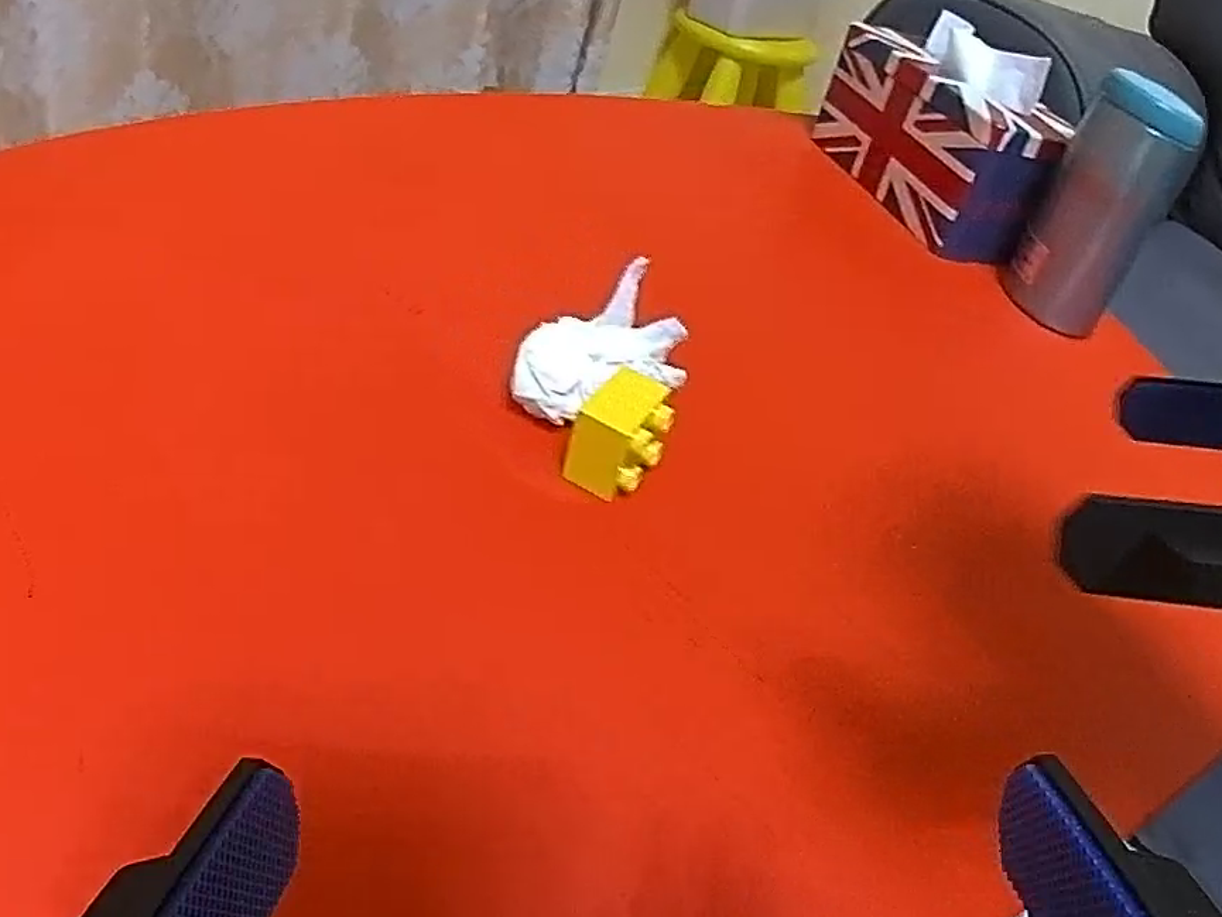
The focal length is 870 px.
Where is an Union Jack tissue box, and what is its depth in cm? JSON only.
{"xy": [931, 171], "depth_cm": 47.2}
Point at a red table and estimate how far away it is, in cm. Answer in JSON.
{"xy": [105, 482], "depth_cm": 24.3}
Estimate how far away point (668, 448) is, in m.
0.31
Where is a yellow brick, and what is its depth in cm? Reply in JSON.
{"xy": [620, 435], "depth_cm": 26.9}
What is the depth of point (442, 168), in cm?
42.4
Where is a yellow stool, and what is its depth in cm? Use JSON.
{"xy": [733, 58], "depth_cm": 142.9}
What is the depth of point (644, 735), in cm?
23.4
